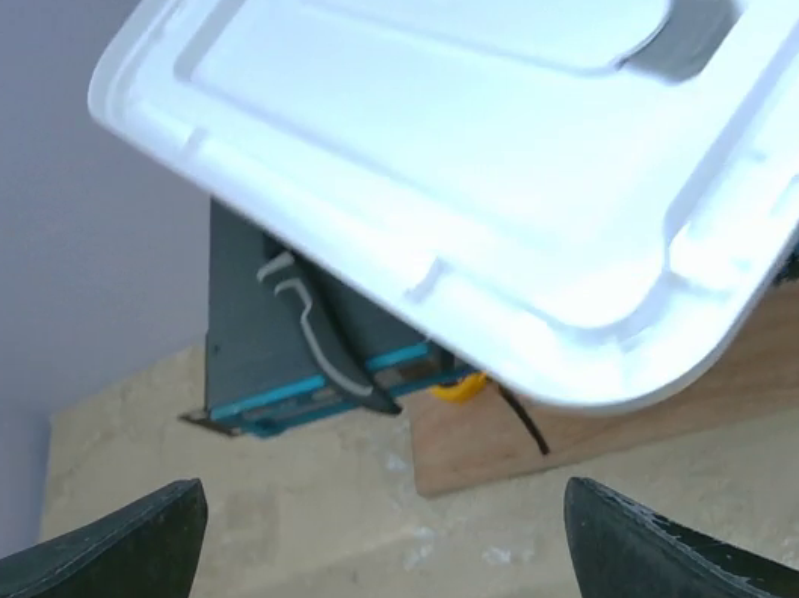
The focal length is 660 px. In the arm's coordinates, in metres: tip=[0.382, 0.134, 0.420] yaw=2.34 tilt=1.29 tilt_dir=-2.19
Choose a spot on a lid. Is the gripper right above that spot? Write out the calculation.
Lid: at (544, 139)
Going straight down, the gripper lands at: (415, 506)
Error right in the picture ≈ 0.045 m
Error up in the picture ≈ 0.098 m
Picture right, in the arm's axes = (cos(yaw), sin(yaw)) = (cos(2.34), sin(2.34)) = (-0.696, 0.718)
Picture up, in the arm's axes = (-sin(yaw), cos(yaw)) = (-0.718, -0.696)
Move = error right · picture right + error up · picture up = 0.045 · (-0.696, 0.718) + 0.098 · (-0.718, -0.696) = (-0.102, -0.036) m
New position = tip + move = (0.382, 0.134) + (-0.102, -0.036) = (0.280, 0.098) m
Distance to move = √((-0.102)² + (-0.036)²) = 0.108 m
Lined up (within 0.02 m)? 0.108 ≥ 0.02, so no
